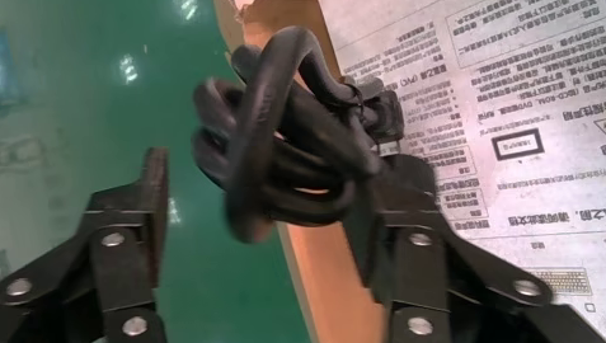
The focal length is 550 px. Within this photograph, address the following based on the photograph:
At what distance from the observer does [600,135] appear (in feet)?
0.705

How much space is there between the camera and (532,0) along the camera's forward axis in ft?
0.720

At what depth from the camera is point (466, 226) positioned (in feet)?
0.860

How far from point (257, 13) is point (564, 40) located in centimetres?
14.1

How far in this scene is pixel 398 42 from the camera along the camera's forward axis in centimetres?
26.6

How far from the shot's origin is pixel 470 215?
0.851ft

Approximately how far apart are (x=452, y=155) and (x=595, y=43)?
0.237ft

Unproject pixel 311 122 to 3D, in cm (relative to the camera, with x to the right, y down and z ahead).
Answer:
(0.2, -1.3, 15.3)

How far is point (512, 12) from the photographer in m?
0.226

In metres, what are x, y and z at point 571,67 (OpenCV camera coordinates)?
(0.097, -0.038, 0.216)

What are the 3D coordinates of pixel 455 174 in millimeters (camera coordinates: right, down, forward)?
(67, 1, 260)

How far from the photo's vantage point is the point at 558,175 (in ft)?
0.750

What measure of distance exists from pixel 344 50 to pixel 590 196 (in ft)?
0.423

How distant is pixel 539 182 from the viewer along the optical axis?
0.769 ft

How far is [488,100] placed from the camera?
0.242m

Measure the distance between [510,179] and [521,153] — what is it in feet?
0.041
